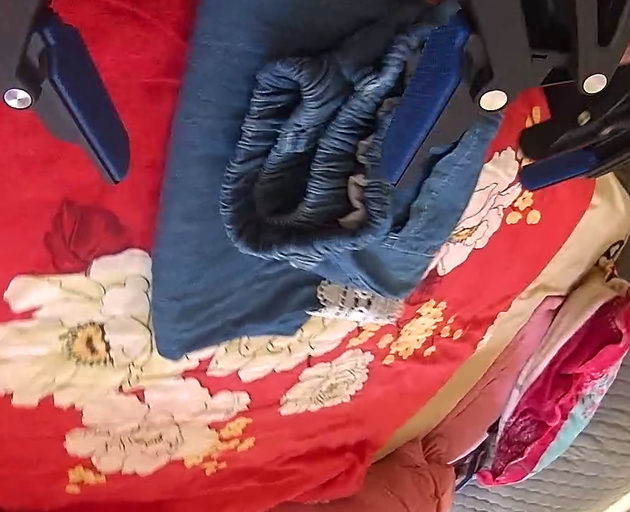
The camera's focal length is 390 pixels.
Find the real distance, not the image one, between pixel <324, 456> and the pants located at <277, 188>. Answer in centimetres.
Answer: 51.7 cm
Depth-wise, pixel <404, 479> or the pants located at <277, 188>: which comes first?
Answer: the pants located at <277, 188>
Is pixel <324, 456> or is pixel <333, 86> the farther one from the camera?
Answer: pixel <324, 456>
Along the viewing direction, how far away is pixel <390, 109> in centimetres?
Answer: 14.0 cm
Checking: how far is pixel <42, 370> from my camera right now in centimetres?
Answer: 20.0 cm
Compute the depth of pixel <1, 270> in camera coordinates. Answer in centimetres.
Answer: 14.6 cm
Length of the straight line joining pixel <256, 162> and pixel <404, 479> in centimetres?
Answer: 84.1 cm
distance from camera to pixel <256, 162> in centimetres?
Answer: 15.6 cm
